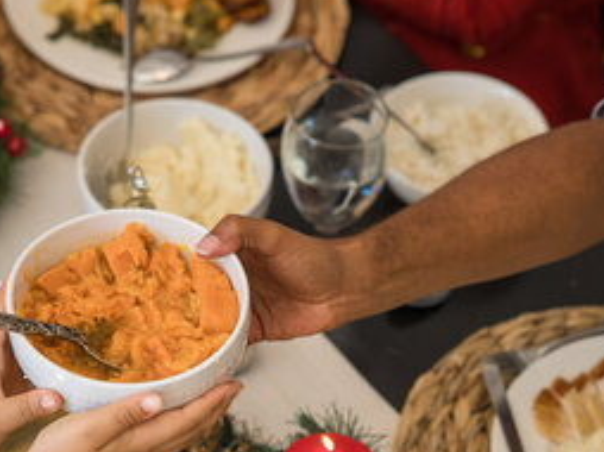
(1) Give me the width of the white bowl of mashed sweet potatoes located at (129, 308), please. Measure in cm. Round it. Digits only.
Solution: 16
